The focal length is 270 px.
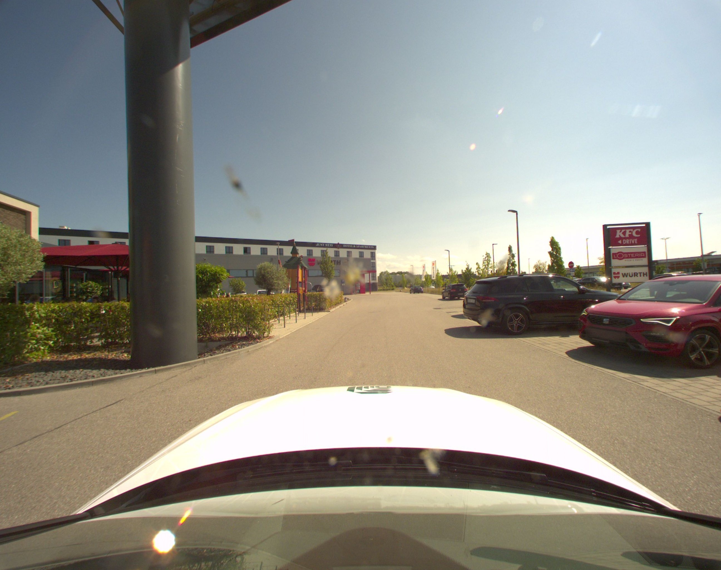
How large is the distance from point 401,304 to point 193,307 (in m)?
16.1

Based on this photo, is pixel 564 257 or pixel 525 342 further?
pixel 564 257

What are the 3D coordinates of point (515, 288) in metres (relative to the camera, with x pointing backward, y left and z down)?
(-8.14, -4.52, 0.16)

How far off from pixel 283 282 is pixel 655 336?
14336 millimetres

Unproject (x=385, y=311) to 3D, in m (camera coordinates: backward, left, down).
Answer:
(-15.52, -1.13, 1.62)

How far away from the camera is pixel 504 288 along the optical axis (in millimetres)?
8134

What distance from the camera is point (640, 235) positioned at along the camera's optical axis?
50.6ft

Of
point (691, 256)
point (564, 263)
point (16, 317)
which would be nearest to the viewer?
point (16, 317)

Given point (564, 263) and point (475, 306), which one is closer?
point (475, 306)

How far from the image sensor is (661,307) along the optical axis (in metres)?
4.94

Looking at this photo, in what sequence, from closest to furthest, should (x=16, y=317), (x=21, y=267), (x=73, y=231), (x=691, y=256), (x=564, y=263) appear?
(x=16, y=317) → (x=21, y=267) → (x=564, y=263) → (x=73, y=231) → (x=691, y=256)

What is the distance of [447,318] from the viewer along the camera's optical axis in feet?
39.6

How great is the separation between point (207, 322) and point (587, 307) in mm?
9624

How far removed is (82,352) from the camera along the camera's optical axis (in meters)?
6.46

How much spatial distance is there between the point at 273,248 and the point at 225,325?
6822 centimetres

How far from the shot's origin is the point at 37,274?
656 centimetres

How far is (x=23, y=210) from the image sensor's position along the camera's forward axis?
1558 centimetres

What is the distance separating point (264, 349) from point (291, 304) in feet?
28.5

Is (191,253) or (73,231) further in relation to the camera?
(73,231)

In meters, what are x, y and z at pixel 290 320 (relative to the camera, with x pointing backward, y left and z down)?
(-12.05, 3.37, 1.65)

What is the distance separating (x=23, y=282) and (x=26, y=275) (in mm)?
328

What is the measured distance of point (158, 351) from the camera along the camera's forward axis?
5.64m

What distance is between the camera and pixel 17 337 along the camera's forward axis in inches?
221
